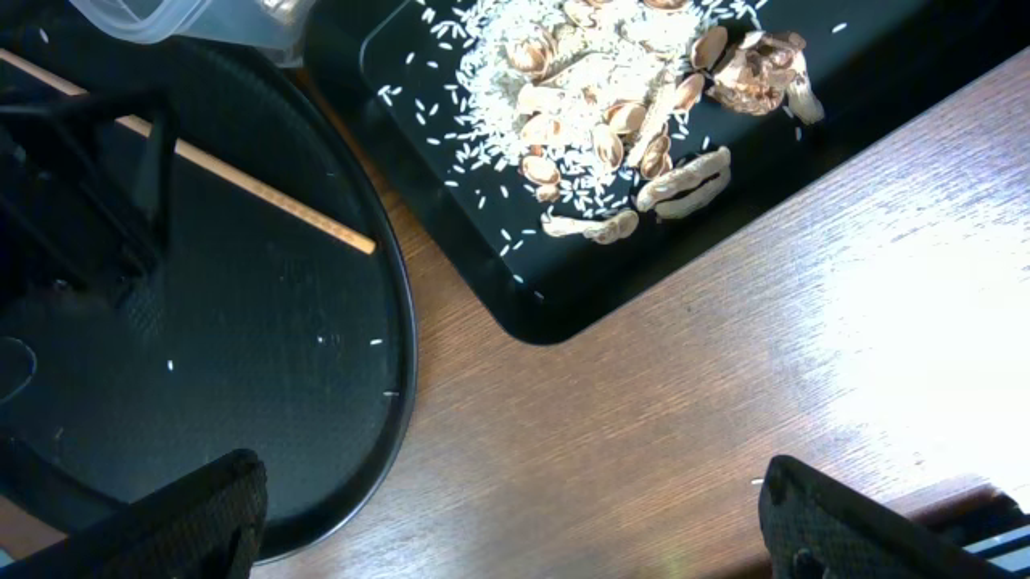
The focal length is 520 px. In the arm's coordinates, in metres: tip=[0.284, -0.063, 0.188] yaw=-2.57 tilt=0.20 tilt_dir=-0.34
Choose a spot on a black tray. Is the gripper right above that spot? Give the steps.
Black tray: pixel (918, 45)
Where the gripper would land: (557, 259)
Offset right in the picture: about 0.158 m
Offset up in the picture: about 0.103 m
Picture right, in the arm's axes = (cos(yaw), sin(yaw)) = (cos(-2.57), sin(-2.57)) = (-0.841, -0.541)
Picture up, in the arm's axes = (-sin(yaw), cos(yaw)) = (0.541, -0.841)
Move = offset right * picture right + offset up * picture up = 0.158 * (-0.841, -0.541) + 0.103 * (0.541, -0.841) = (-0.077, -0.172) m
Goal = tip + move = (0.284, -0.063) + (-0.077, -0.172) = (0.207, -0.235) m
Distance to move = sqrt((-0.077)^2 + (-0.172)^2) = 0.188 m
Lined up (within 0.02 m)? 0.188 >= 0.02, so no
